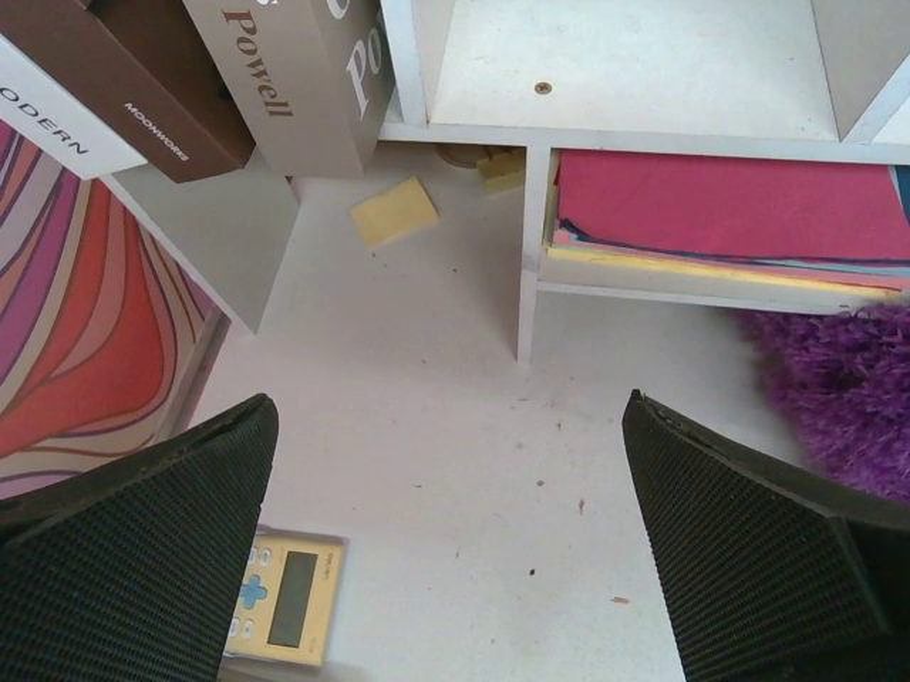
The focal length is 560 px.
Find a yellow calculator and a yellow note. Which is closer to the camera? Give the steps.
Yellow calculator: pixel (286, 600), depth ≈ 38.3 cm
Yellow note: pixel (403, 209), depth ≈ 53.9 cm
Compare the depths: 38.3 < 53.9
Closer to the camera: yellow calculator
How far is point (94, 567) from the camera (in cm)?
7.3
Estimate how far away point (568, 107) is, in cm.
24.8
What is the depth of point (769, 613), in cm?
8.1
